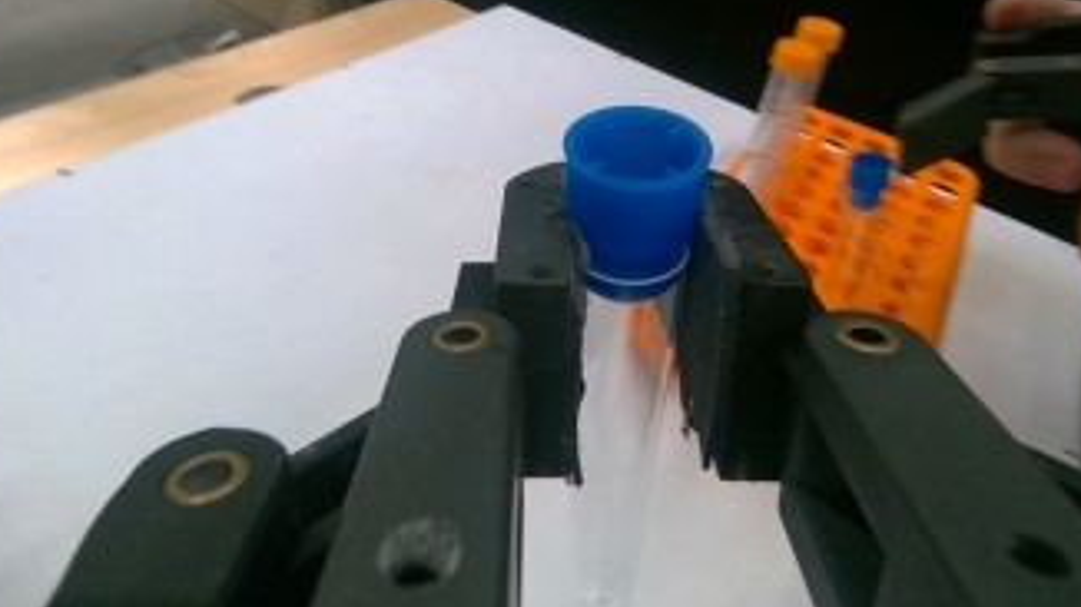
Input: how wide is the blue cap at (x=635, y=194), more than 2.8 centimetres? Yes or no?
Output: no
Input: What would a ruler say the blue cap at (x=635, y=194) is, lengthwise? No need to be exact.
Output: Along its longest axis, the blue cap at (x=635, y=194) measures 3 centimetres.
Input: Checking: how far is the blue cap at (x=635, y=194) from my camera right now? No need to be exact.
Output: Relative to the camera, the blue cap at (x=635, y=194) sits at a depth of 9 centimetres.
